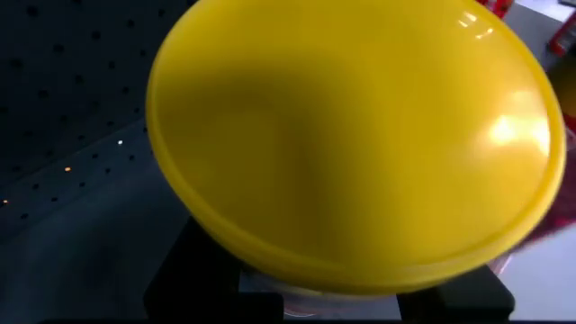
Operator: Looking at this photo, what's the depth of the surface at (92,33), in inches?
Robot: Depth: 8.9 in.
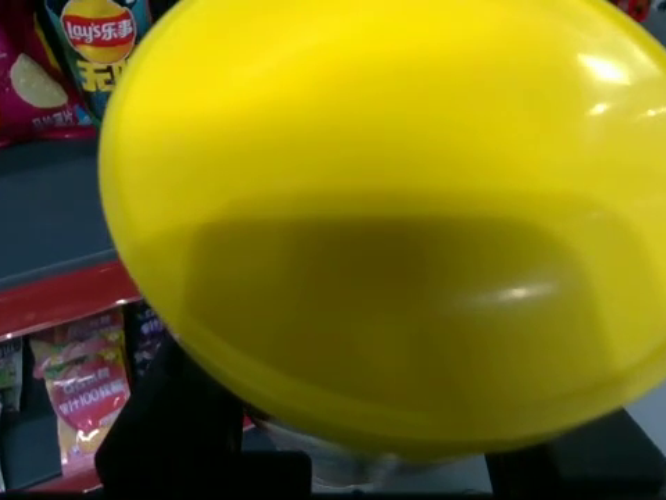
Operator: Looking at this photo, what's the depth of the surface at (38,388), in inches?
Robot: Depth: 26.9 in.
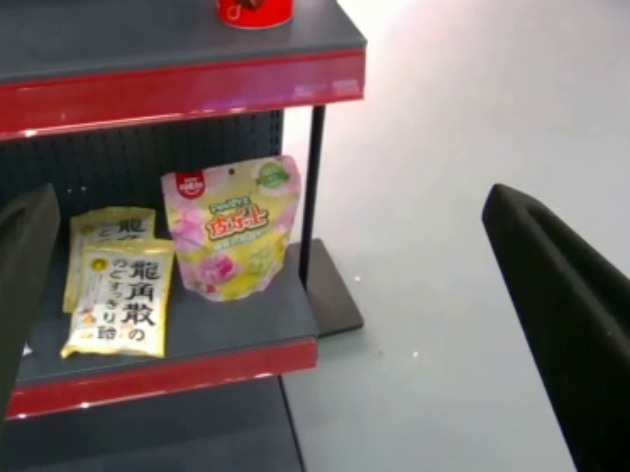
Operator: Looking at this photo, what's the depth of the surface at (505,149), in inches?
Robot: Depth: 82.8 in.
